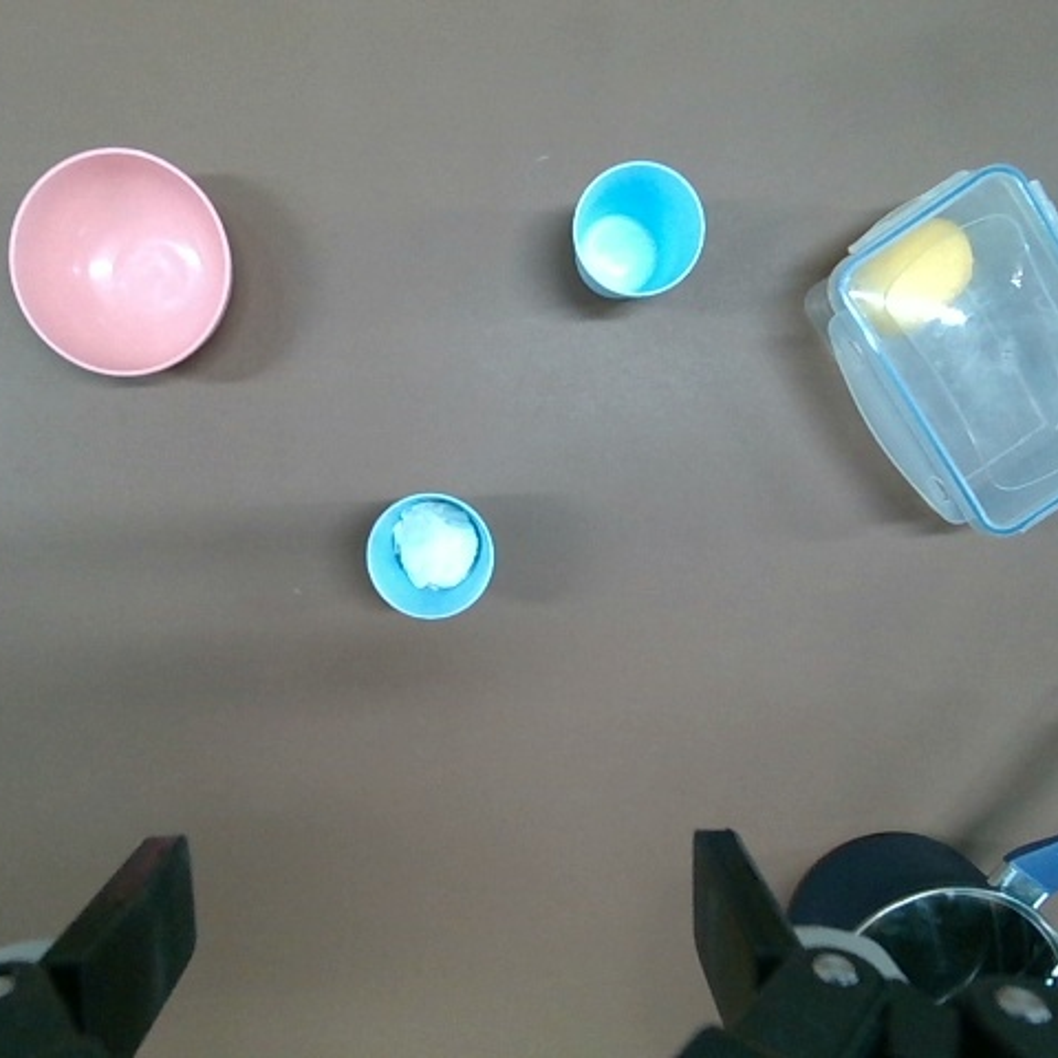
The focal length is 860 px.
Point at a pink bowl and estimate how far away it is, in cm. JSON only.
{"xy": [122, 254], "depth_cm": 55.1}
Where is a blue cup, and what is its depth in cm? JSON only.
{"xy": [640, 221], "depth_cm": 56.2}
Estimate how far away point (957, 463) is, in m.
0.54
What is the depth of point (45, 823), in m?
0.62
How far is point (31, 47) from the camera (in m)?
0.55
